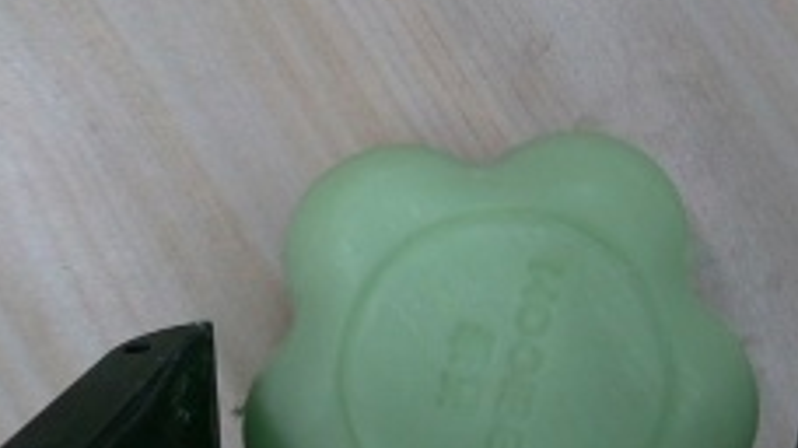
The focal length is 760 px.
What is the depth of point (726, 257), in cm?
12.5
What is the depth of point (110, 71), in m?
0.122
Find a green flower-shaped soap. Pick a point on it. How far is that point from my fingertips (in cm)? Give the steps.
Where the fingertips would meet: pixel (493, 351), depth ≈ 11.2 cm
Green flower-shaped soap: pixel (502, 400), depth ≈ 8.9 cm
Ahead = object depth - fingertip depth = 8.9 - 11.2 = -2.3 cm
Right of the fingertips ≈ -0.1 cm
Down from the fingertips ≈ 0.4 cm
Distance = √(ahead² + right² + down²) = √((-2.3)² + (-0.1)² + 0.4²) = 2.3 cm
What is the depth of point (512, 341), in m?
0.089
